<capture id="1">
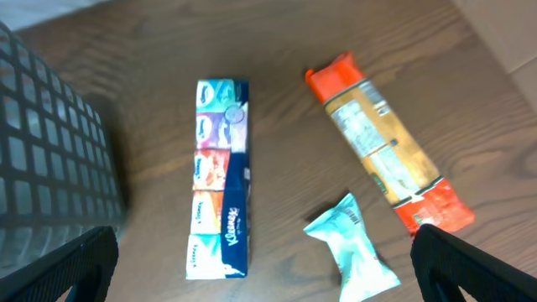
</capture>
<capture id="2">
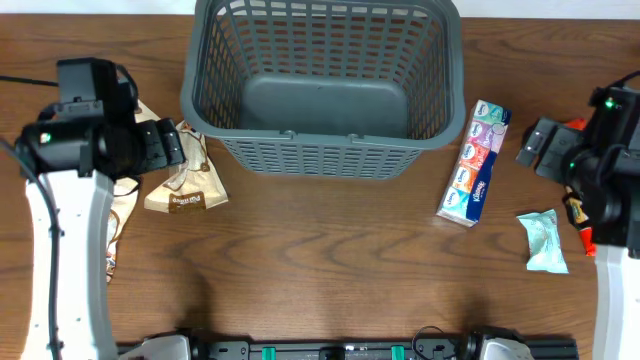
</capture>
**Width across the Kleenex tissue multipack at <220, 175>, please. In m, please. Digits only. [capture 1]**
0.075

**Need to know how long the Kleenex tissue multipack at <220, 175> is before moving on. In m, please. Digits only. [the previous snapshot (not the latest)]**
0.264

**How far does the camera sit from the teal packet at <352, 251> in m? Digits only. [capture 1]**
0.339

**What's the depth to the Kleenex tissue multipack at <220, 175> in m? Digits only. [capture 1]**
0.350

